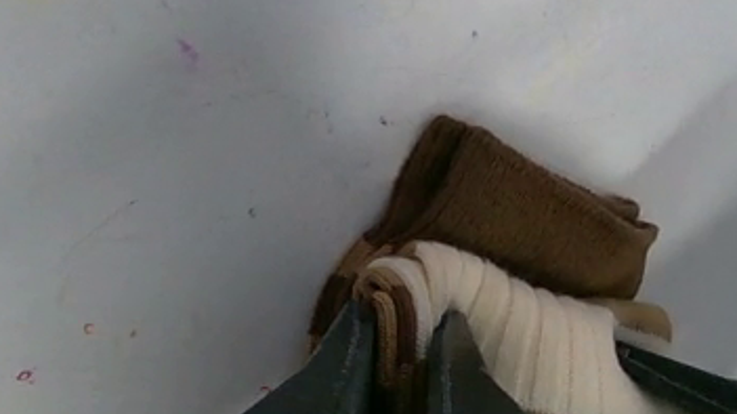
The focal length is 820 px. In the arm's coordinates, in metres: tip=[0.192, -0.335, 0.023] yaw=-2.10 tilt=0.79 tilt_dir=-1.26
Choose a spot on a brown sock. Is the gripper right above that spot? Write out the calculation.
Brown sock: pixel (469, 192)
Going straight down, the gripper lands at: (411, 325)
Gap right in the image: about 0.019 m
Gap up in the image: about 0.019 m
Image right, in the arm's axes = (cos(yaw), sin(yaw)) = (cos(-2.10), sin(-2.10)) = (-0.505, -0.863)
Image up, in the arm's axes = (-sin(yaw), cos(yaw)) = (0.863, -0.505)
Move = gap right * image right + gap up * image up = 0.019 * (-0.505, -0.863) + 0.019 * (0.863, -0.505) = (0.007, -0.026) m
Goal = tip + move = (0.192, -0.335) + (0.007, -0.026) = (0.199, -0.361) m
Length of the move = sqrt(0.007^2 + (-0.026)^2) = 0.027 m
Lined up (within 0.02 m)? 0.027 >= 0.02, so no
